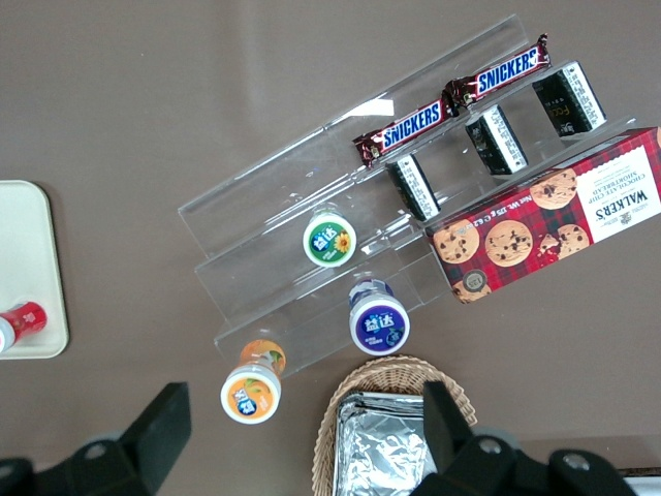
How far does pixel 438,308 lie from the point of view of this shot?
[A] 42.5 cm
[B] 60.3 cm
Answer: [B]
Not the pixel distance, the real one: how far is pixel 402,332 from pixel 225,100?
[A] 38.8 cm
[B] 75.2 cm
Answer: [A]
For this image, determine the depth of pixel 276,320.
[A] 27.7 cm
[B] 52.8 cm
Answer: [B]
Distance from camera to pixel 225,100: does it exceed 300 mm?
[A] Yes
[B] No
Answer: [A]
